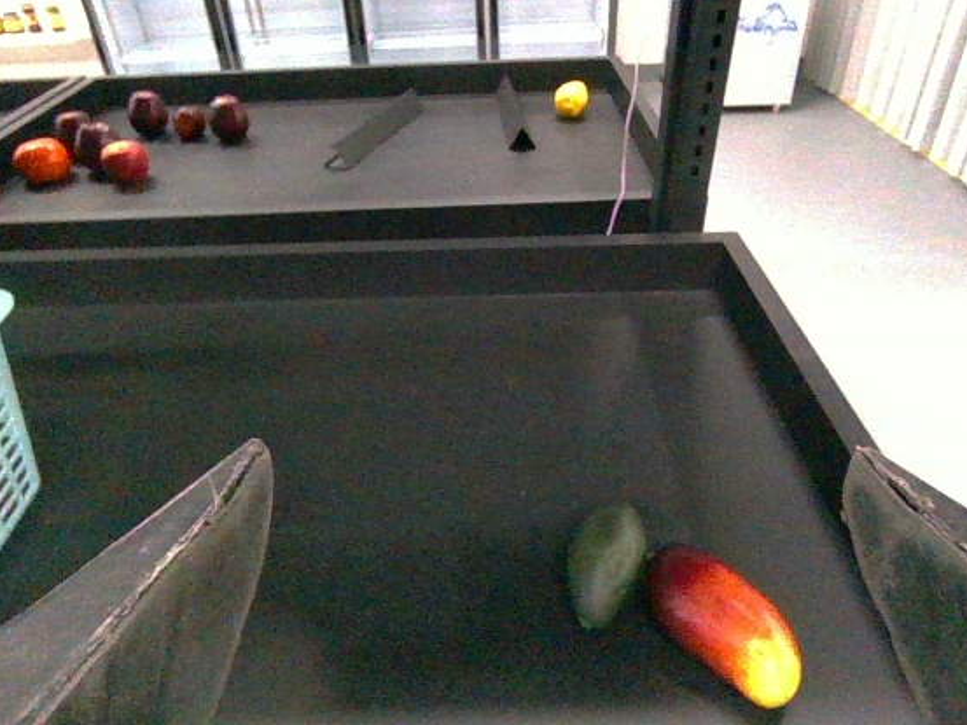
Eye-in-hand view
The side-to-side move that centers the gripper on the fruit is 5.5 inches to the right.
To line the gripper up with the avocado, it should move 2.6 inches to the right and 13.3 inches down.
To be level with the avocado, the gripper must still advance 10.5 inches.
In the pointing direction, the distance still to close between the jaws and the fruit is 8.6 inches.
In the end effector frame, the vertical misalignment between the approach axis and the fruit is 13.4 inches down.
